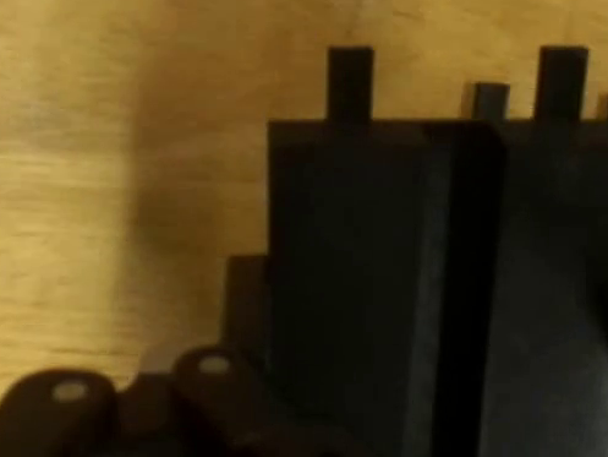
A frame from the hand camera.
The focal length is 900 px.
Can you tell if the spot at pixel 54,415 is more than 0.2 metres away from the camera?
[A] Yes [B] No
[B]
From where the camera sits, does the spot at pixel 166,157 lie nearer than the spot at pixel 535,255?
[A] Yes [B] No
[B]
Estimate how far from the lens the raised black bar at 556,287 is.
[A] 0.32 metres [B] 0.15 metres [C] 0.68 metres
[B]
